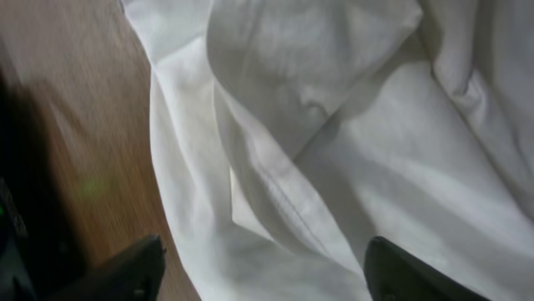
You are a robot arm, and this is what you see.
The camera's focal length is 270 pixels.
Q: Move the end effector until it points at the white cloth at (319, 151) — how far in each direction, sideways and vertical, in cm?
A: 2.9 cm right, 1.0 cm up
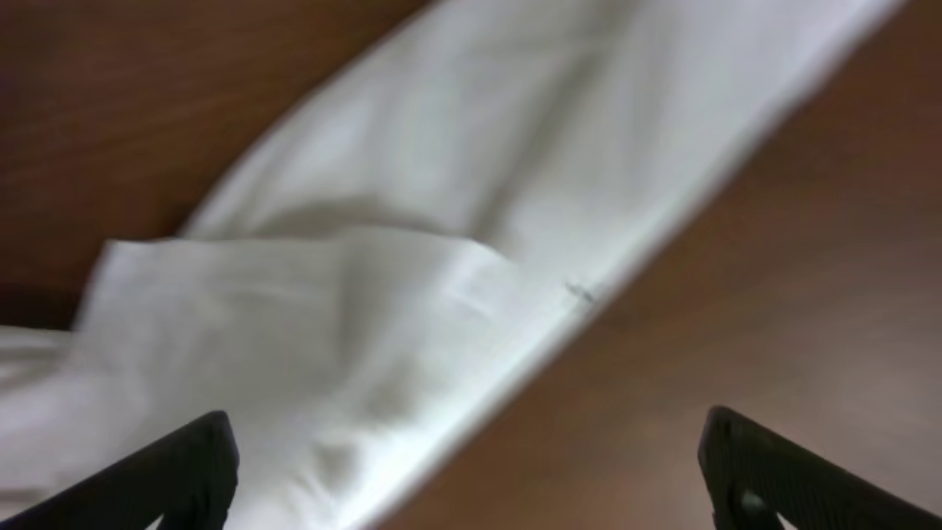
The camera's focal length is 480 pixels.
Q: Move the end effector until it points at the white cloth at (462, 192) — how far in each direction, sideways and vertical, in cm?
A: 0.3 cm left, 1.4 cm up
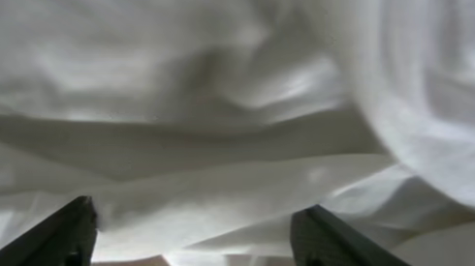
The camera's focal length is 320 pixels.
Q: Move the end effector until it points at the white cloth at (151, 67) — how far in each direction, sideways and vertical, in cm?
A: 1.2 cm left, 4.1 cm up
